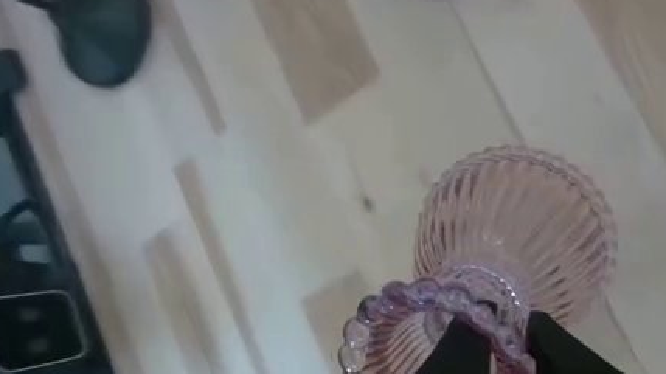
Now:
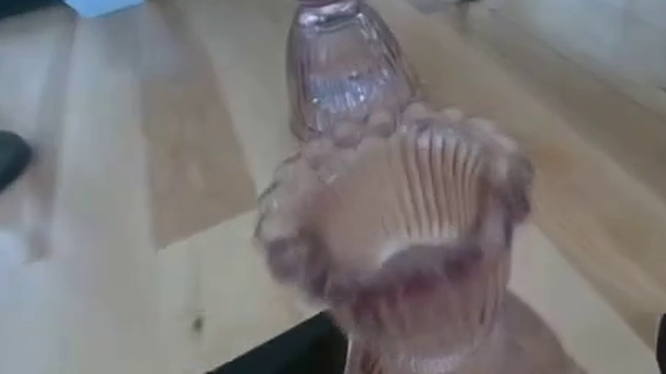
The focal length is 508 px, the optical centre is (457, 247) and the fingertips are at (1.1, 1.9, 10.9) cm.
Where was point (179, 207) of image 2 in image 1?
[308, 68]
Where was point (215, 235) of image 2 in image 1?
[352, 111]
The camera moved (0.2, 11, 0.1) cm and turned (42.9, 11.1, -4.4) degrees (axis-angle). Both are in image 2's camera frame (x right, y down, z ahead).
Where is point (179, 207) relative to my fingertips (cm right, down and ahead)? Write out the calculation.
Match in image 1: (308, 68)
Lens distortion: small
Corrected for the turn = (308, 68) rotated by (-42.9, -11.1, 4.4) degrees = (185, 453)
Parallax in y = 453 - 207 = 246 px
Pixels from centre = 453 - 247 = 206 px
Depth = (focal length × move down - pixels from centre × move ahead) / parallax = (508 × 11 - 206 × 0.1) / 246 = (5588 - 20.6) / 246 = 5567.4 / 246 = 22.6 cm
Right of the camera = (x - centre x) × depth / focal length = (179 - 457) × 22.6 / 508 = -12.4 cm
Down from the camera = (y - centre y) × depth / focal length = (207 - 247) × 22.6 / 508 = -1.8 cm
Offset = (right, down, depth) - fingertips = (-12.4, -1.8, 22.6) - (1.1, 1.9, 10.9) = (-13.5, -3.7, 11.7) cm
Would the fingertips close on that exact spot? no
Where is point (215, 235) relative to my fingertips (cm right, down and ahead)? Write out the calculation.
Match in image 1: (352, 111)
Lens distortion: small
Corrected for the turn = (352, 111) rotated by (-42.9, -11.1, 4.4) degrees = (220, 507)
Parallax in y = 507 - 235 = 272 px
Pixels from centre = 507 - 247 = 260 px
Depth = (focal length × move down - pixels from centre × move ahead) / parallax = (508 × 11 - 260 × 0.1) / 272 = (5588 - 26) / 272 = 5562 / 272 = 20.4 cm
Right of the camera = (x - centre x) × depth / focal length = (215 - 457) × 20.4 / 508 = -9.7 cm
Down from the camera = (y - centre y) × depth / focal length = (235 - 247) × 20.4 / 508 = -0.5 cm
Offset = (right, down, depth) - fingertips = (-9.7, -0.5, 20.4) - (1.1, 1.9, 10.9) = (-10.8, -2.4, 9.5) cm
Would the fingertips close on that exact spot? no
